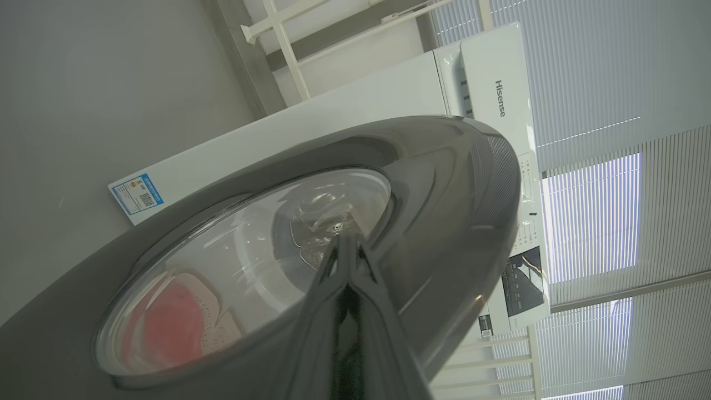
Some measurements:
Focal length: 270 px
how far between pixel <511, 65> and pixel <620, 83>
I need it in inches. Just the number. 50.4
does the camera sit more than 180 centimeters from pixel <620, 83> No
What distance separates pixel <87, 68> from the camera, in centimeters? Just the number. 55.6
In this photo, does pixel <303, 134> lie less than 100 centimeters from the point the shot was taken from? Yes
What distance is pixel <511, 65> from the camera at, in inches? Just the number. 15.1
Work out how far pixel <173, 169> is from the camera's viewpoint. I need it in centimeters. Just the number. 50.2
